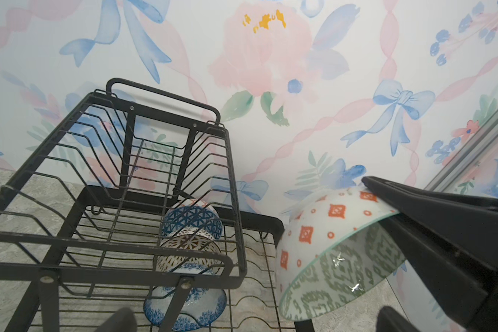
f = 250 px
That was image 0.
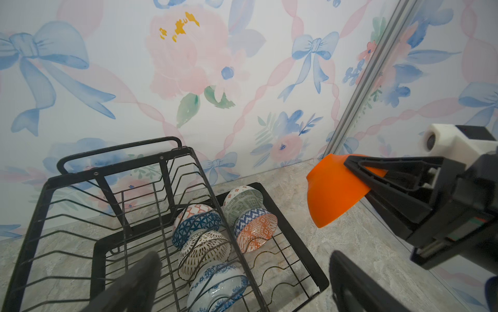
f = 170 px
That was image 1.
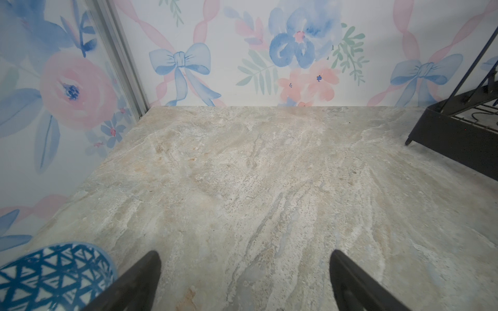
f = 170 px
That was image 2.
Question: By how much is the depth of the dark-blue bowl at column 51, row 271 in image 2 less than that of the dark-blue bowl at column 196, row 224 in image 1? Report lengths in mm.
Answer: 234

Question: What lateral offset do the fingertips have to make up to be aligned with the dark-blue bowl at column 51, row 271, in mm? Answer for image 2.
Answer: 156 left

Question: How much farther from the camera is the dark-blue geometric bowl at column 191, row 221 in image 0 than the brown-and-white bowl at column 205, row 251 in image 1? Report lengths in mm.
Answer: 79

